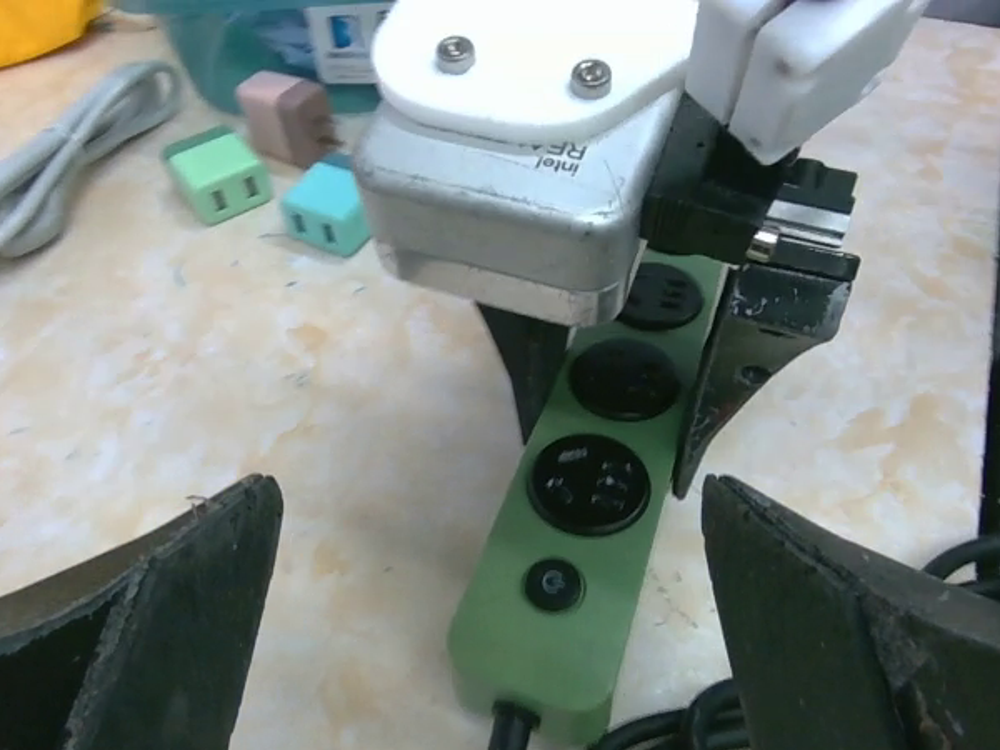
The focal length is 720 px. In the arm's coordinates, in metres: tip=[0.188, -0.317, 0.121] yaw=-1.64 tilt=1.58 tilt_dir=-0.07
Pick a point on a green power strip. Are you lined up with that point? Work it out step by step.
Green power strip: pixel (537, 637)
Spot straight below the gripper: (488, 493)
Offset right in the image ≈ 0.009 m
Offset up in the image ≈ -0.005 m
Image right, in the arm's axes = (cos(yaw), sin(yaw)) = (cos(-1.64), sin(-1.64)) = (-0.069, -0.998)
Image up, in the arm's axes = (-sin(yaw), cos(yaw)) = (0.998, -0.069)
Move = offset right * image right + offset up * image up = 0.009 * (-0.069, -0.998) + (-0.005) * (0.998, -0.069) = (-0.006, -0.009) m
New position = tip + move = (0.188, -0.317) + (-0.006, -0.009) = (0.182, -0.326) m
Length of the move = sqrt((-0.006)^2 + (-0.009)^2) = 0.011 m
Lined up (within 0.02 m)? 0.011 < 0.02, so yes
